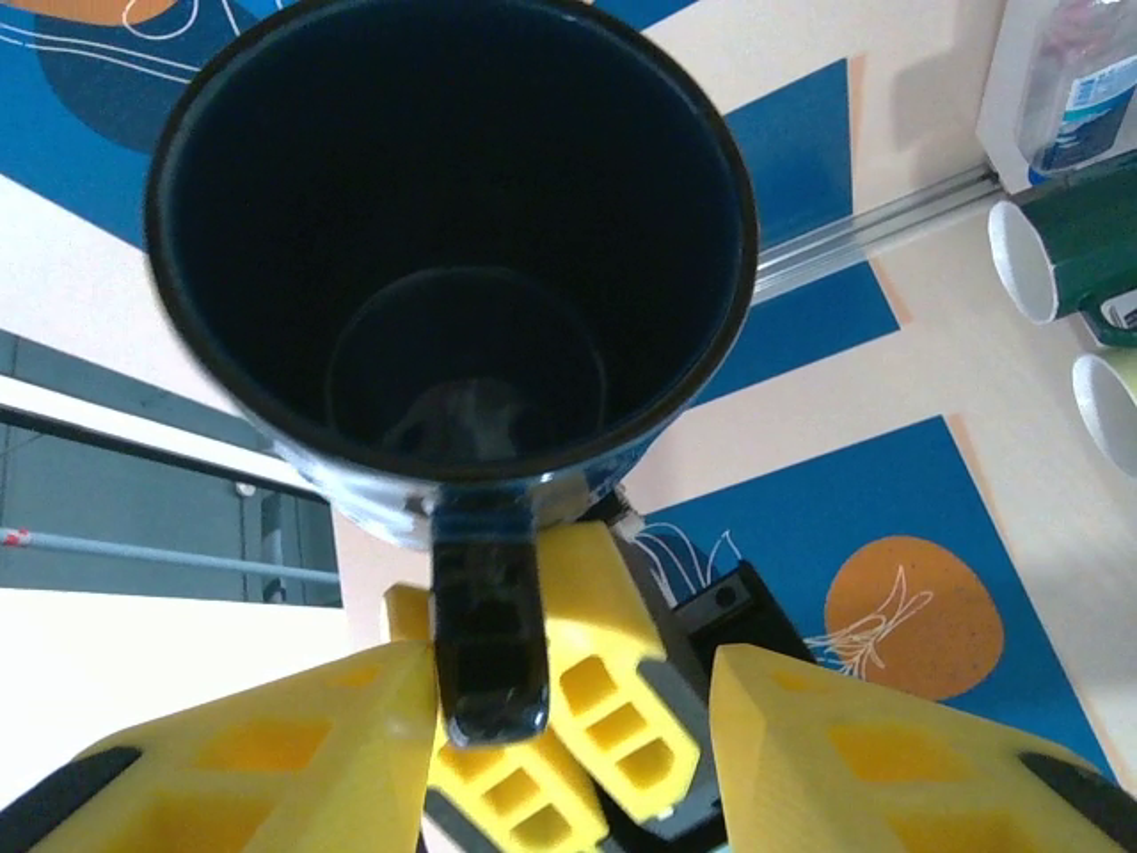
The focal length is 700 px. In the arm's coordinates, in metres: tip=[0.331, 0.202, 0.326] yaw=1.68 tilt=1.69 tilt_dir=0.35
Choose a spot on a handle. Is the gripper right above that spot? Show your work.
Handle: pixel (489, 647)
Spot straight below the gripper: (575, 676)
Offset right in the image ≈ -0.006 m
Offset up in the image ≈ -0.003 m
Image right, in the arm's axes = (cos(yaw), sin(yaw)) = (cos(1.68), sin(1.68)) = (-0.109, 0.994)
Image up, in the arm's axes = (-sin(yaw), cos(yaw)) = (-0.994, -0.109)
Move = offset right * image right + offset up * image up = -0.006 * (-0.109, 0.994) + (-0.003) * (-0.994, -0.109) = (0.004, -0.006) m
Goal = tip + move = (0.331, 0.202) + (0.004, -0.006) = (0.335, 0.196) m
Distance to move = sqrt(0.004^2 + (-0.006)^2) = 0.007 m
Lined up (within 0.02 m)? 0.007 < 0.02, so yes
